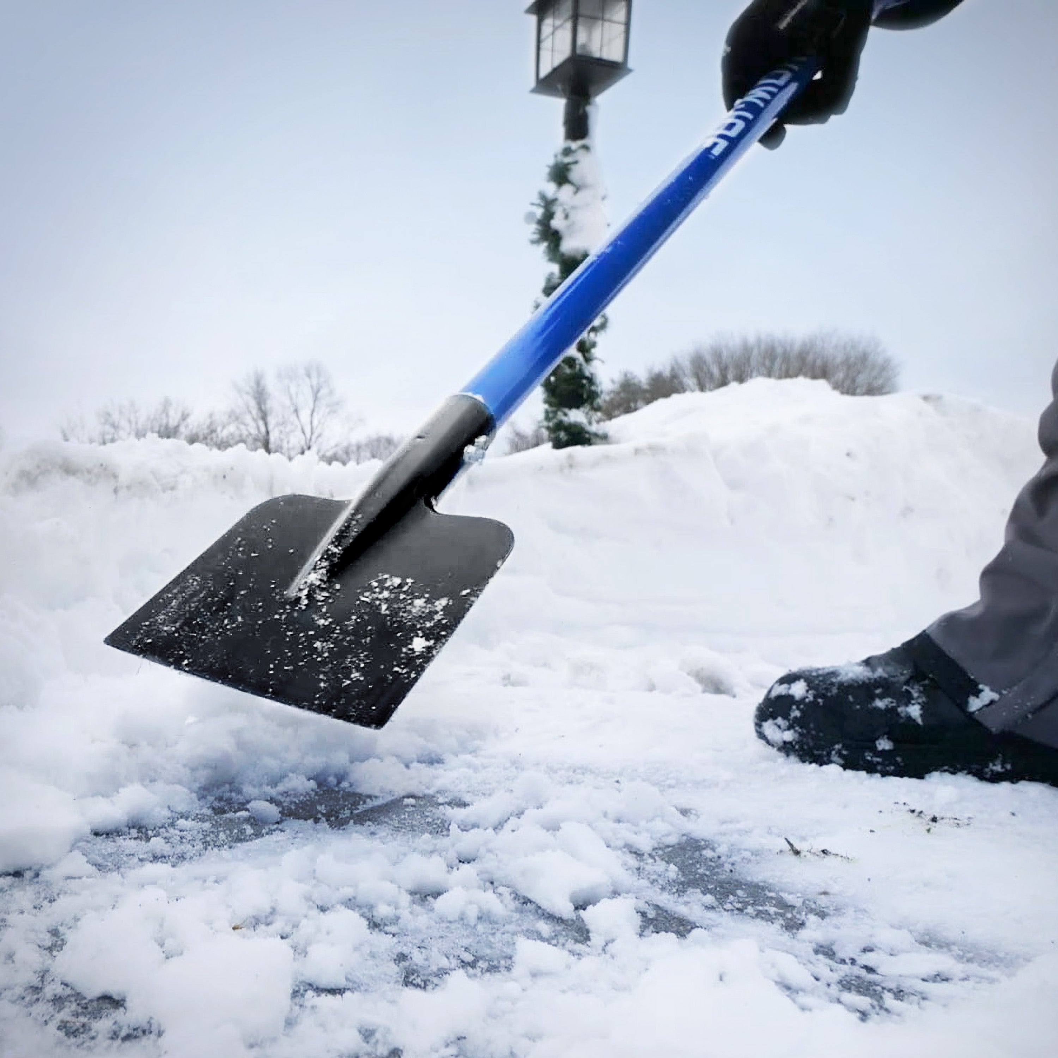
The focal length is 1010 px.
What's the distance from my viewpoint to the snow shovel?
(A) 30 inches
(B) 48 inches
Answer: (A) 30 inches
how far the snow shovel at (391, 542) from the blue shovel handle at (628, 247)
(A) 13 inches
(B) 9 inches
(C) 20 inches
Answer: (A) 13 inches
Estimate the distance between the camera and the blue shovel handle.
(A) 64 inches
(B) 34 inches
(C) 118 inches
Answer: (B) 34 inches
